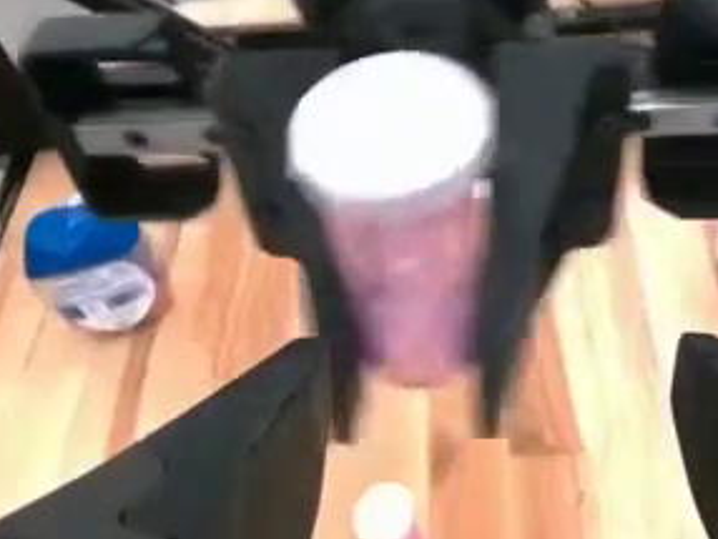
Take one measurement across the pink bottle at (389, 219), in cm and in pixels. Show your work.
Real size ≈ 2.5 cm
Endpoints: (322, 219), (488, 219)
Size in pixels = 488 - 322 = 166 px
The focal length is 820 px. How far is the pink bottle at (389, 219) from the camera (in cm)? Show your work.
Distance from the camera = focal length × real size / size in pixels = 820 × 2.5 / 166 = 12.3 cm
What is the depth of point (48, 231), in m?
0.473
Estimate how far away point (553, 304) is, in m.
0.496
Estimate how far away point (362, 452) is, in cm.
45.4
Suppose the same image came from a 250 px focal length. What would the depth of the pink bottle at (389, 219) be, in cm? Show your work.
Distance from the camera = focal length × real size / size in pixels = 250 × 2.5 / 166 = 3.8 cm
